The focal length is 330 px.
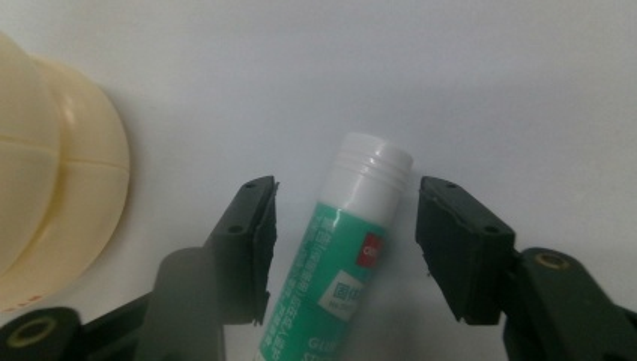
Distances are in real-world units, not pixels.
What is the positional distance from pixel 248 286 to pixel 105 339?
0.03 meters

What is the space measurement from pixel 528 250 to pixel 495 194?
0.06 meters

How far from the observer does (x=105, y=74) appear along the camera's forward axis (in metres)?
0.15

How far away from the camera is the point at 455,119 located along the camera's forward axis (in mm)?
124

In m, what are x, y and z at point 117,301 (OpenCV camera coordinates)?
(-0.083, 0.050, 0.134)

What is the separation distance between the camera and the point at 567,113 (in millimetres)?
117

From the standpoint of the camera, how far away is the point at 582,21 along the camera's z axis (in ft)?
0.40

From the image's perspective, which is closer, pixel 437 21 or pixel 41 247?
pixel 41 247

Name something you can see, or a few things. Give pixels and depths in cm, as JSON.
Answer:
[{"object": "green glue stick", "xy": [341, 271], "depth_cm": 9.8}]

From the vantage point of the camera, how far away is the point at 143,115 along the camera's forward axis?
14.6 centimetres

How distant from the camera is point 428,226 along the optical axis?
0.287 ft

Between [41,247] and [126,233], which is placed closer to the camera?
[41,247]

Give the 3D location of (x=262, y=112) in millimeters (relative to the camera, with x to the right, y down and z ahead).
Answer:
(-23, -28, 137)

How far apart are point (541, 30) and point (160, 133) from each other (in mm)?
160

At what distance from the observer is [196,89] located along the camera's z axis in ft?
0.47

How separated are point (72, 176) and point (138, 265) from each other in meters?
0.04

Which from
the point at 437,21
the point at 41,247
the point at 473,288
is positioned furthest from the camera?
the point at 437,21

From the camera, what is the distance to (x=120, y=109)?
14.8 cm
